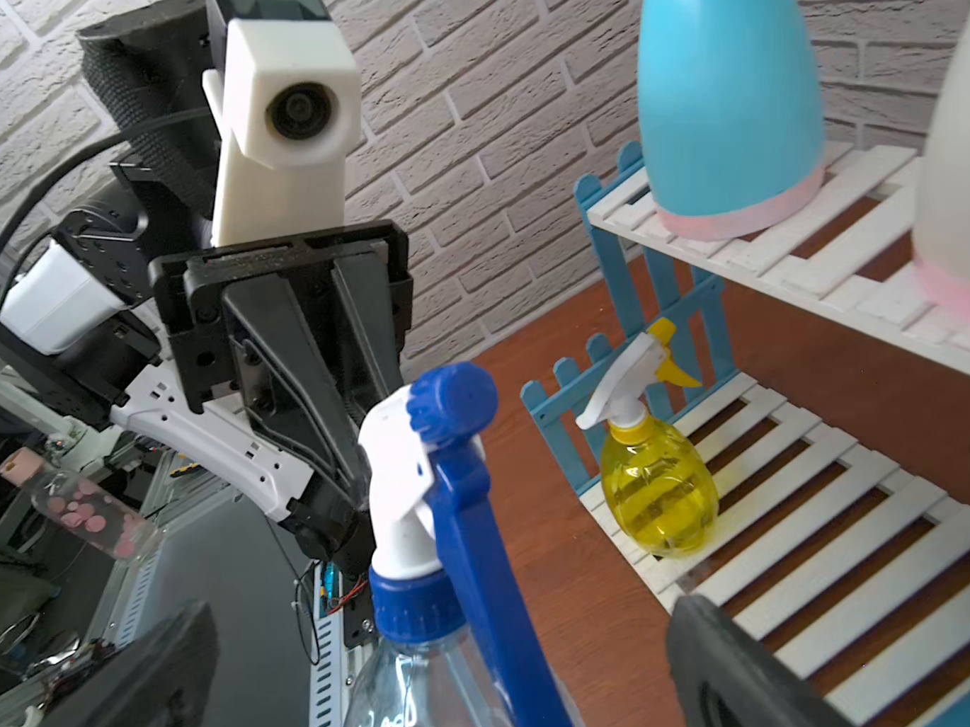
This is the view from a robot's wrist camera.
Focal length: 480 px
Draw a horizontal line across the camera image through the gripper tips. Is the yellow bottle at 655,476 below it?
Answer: no
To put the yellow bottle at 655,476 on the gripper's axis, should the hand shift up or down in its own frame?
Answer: down
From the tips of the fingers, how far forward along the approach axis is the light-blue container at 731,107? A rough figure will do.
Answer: 191 mm
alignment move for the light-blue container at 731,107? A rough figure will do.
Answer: right 135 mm, up 85 mm
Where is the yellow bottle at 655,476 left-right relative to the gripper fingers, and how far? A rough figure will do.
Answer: right 166 mm
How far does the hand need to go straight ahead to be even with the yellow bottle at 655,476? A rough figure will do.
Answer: 240 mm
